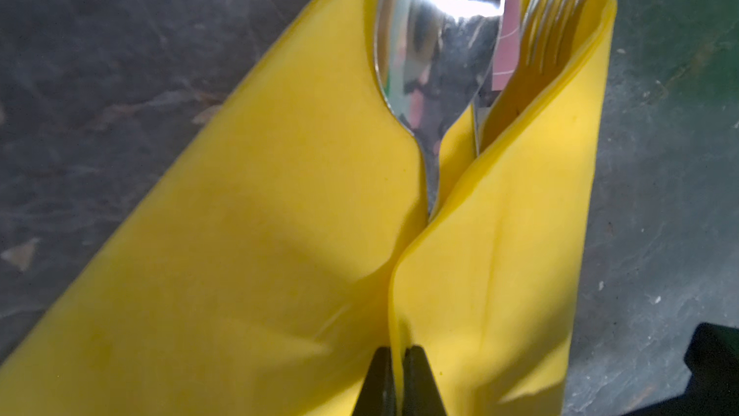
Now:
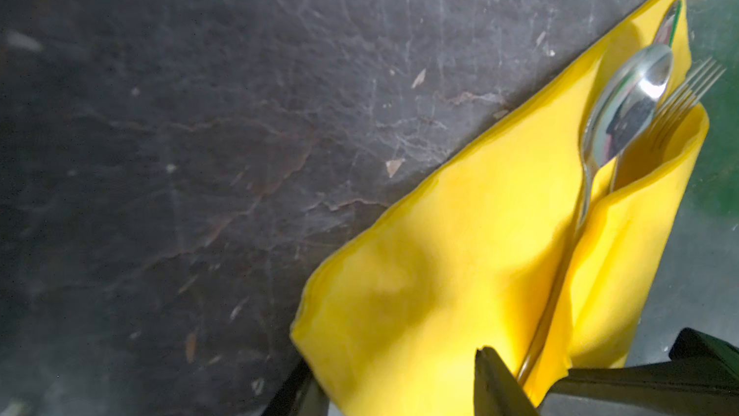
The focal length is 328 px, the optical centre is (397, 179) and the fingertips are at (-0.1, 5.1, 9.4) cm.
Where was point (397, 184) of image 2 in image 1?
[45, 275]
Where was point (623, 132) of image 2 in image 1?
[440, 78]
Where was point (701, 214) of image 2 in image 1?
[671, 125]
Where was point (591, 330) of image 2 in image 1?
[502, 342]
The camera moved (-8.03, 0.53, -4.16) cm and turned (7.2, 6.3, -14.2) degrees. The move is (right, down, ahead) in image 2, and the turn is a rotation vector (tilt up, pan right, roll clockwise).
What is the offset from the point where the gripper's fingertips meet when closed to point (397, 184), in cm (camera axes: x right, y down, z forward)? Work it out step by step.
Same point in image 1: (45, 275)
Lens distortion: small
With the camera's turn undone = (45, 275) rotated by (-7.2, -6.3, 14.2) degrees = (-79, 226)
Parallax in x = -79 - 397 = -476 px
Pixels from centre = -79 - 397 = -476 px
Depth = (focal length * move right - pixels from centre * move ahead) / parallax = (328 * (-8.03) - (-476) * (-4.16)) / (-476) = (-2633.84 - 1980.16) / (-476) = -4614 / (-476) = 9.7 cm
Right of the camera = (x - centre x) * depth / focal length = (397 - 397) * 9.7 / 328 = 0.0 cm
Down from the camera = (y - centre y) * depth / focal length = (184 - 179) * 9.7 / 328 = 0.1 cm
Offset = (right, down, depth) - fingertips = (0.0, 0.1, 9.7) - (-0.1, 5.1, 9.4) = (0.1, -5.0, 0.3) cm
Would the fingertips close on that exact spot? no
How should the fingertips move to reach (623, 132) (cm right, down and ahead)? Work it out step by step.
Same point in image 1: (440, 78)
Lens distortion: small
With the camera's turn undone = (440, 78) rotated by (-7.2, -6.3, 14.2) degrees = (421, 131)
Parallax in x = 421 - 623 = -202 px
Pixels from centre = 421 - 397 = 24 px
Depth = (focal length * move right - pixels from centre * move ahead) / parallax = (328 * (-8.03) - 24 * (-4.16)) / (-202) = (-2633.84 - (-99.84)) / (-202) = -2534 / (-202) = 12.5 cm
Right of the camera = (x - centre x) * depth / focal length = (623 - 397) * 12.5 / 328 = 8.6 cm
Down from the camera = (y - centre y) * depth / focal length = (132 - 179) * 12.5 / 328 = -1.8 cm
Offset = (right, down, depth) - fingertips = (8.6, -1.8, 12.5) - (-0.1, 5.1, 9.4) = (8.7, -6.9, 3.1) cm
Would the fingertips close on that exact spot? no
